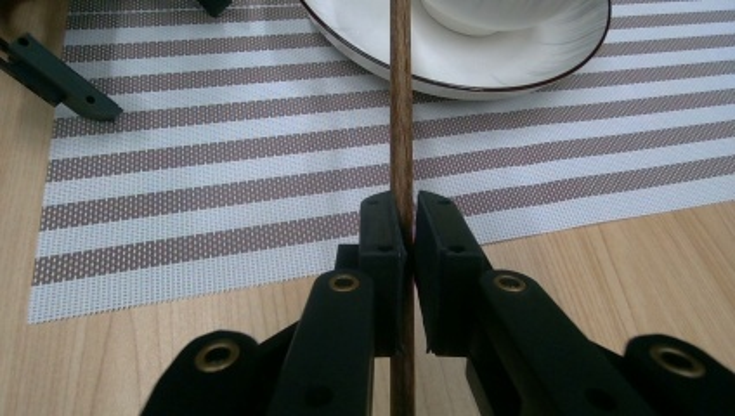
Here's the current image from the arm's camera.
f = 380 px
[request] the depth at the plate near (484, 73)?
[reply] ~8 in
[request] Does the camera see the thin wooden chopstick near (401, 104) at a greater distance than the surface at (33, 110)? Write 1 for yes and 0 for no.
[reply] 0
[request] Give me the range from the camera to the surface at (439, 101).
[reply] ~8 in
[request] Depth estimate for the surface at (453, 78), please.
[reply] ~8 in
[request] Is the surface at (345, 278) in excess of 1.7 in from the lens? Write 1 for yes and 0 for no.
[reply] 1
[request] The thin wooden chopstick near (401, 104) from the plate near (484, 73), distance?
[reply] ~5 in
[request] closest to cam between the surface at (259, 264) and the surface at (489, 37)?
[reply] the surface at (259, 264)
[request] Distance of the surface at (706, 255) from the lens?
[reply] ~7 in
